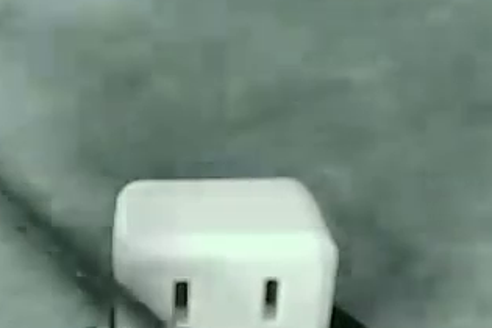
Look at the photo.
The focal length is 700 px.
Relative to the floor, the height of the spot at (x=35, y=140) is 0.0 centimeters.
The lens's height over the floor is 11.0 centimeters.
